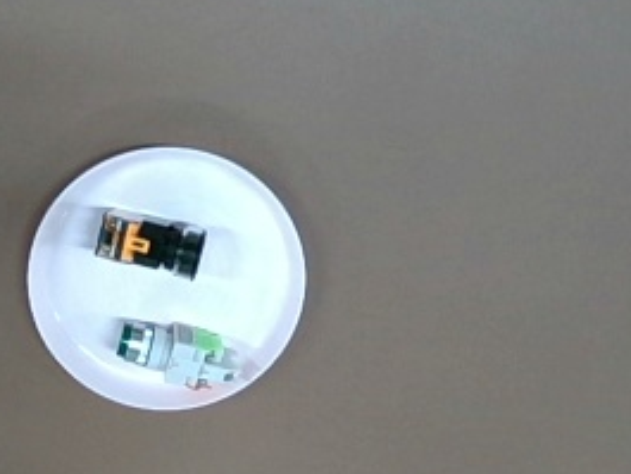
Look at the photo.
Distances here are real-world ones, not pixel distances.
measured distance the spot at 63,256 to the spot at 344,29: 24 centimetres
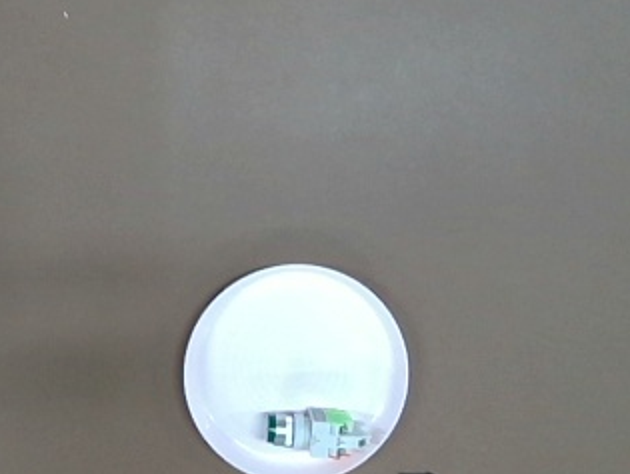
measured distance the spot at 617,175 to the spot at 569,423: 21 centimetres
